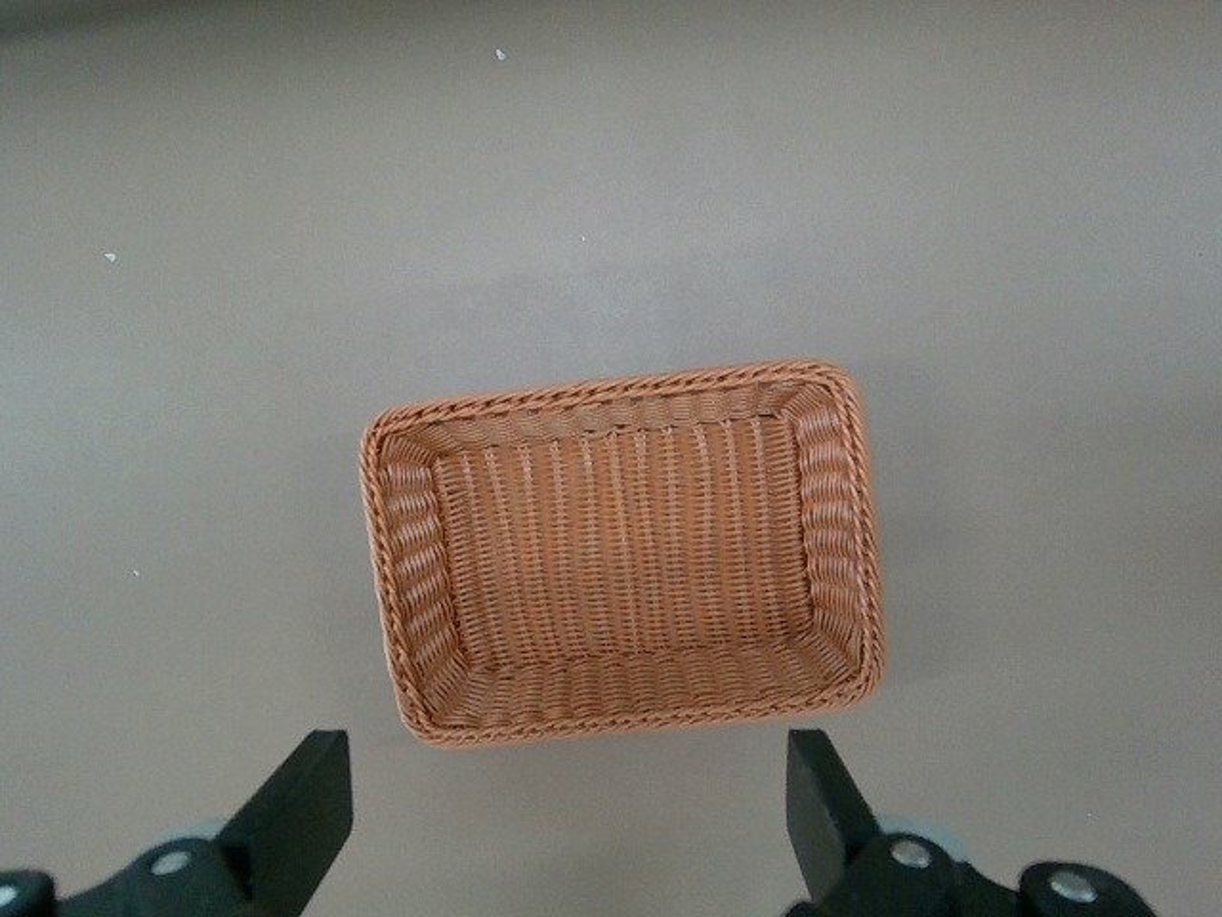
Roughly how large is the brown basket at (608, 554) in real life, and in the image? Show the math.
Physical size ≈ 33.7 cm
Opposite edges: (377, 579), (871, 529)
Apparent size = sqrt((871 - 377)^2 + (579 - 529)^2) = 497 px
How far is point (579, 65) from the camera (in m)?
0.543
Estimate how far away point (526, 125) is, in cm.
54.8
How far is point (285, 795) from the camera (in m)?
0.123
